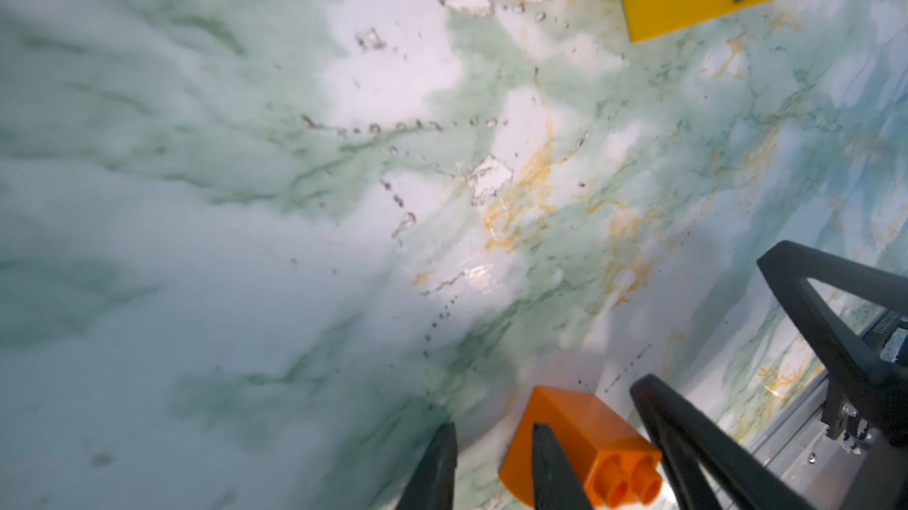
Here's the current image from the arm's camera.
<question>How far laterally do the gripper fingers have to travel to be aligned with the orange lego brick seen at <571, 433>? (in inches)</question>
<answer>right by 1.0 inches</answer>
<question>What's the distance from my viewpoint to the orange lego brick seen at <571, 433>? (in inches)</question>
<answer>~3.8 inches</answer>
